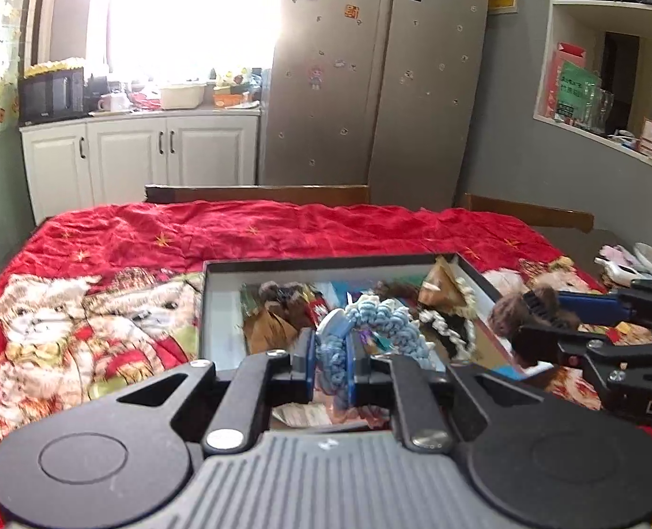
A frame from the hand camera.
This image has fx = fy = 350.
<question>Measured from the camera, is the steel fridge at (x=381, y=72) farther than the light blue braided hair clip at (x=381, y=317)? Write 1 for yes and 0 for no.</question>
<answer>1</answer>
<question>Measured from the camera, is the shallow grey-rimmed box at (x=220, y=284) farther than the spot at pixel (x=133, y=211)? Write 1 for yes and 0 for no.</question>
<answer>0</answer>
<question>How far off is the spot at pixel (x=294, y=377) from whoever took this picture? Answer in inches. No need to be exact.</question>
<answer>4 inches</answer>
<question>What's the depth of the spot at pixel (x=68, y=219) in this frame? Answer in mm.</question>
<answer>470 millimeters</answer>
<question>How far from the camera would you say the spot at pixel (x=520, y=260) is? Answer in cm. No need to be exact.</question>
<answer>53 centimeters</answer>
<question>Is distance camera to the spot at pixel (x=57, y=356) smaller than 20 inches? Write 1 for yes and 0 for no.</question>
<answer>1</answer>
